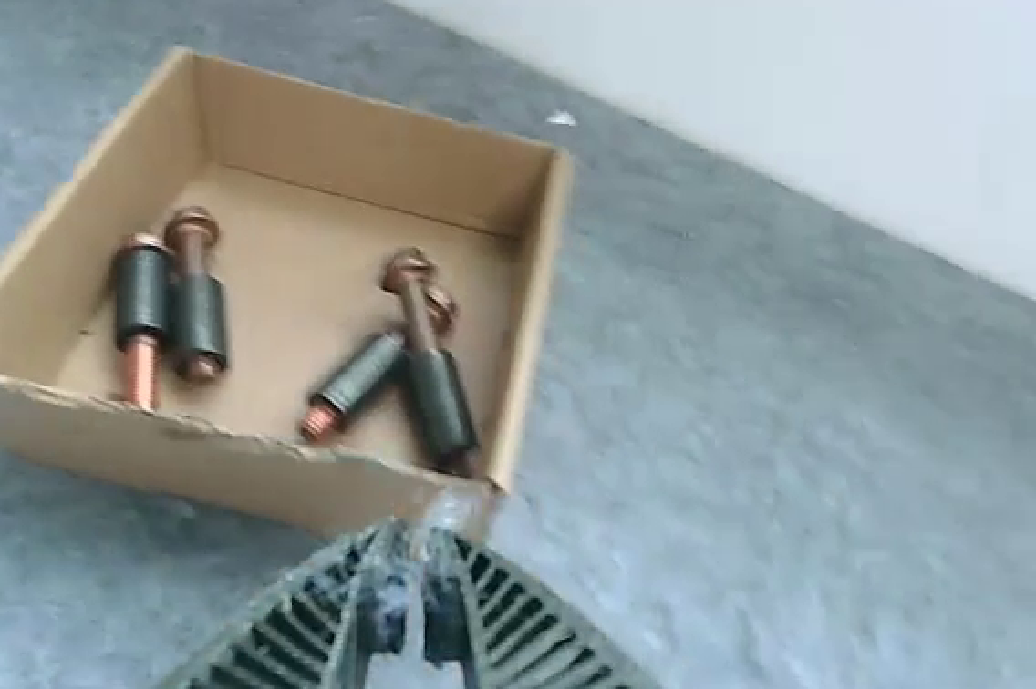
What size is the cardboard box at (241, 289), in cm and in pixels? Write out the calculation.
Real size ≈ 15.2 cm
Edge pixels: (22, 233), (533, 364)
Size in the image = √((533 - 22)² + (364 - 233)²) = 528 px
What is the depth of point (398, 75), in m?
0.406
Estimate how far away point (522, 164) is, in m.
0.314
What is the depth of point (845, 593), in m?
0.273
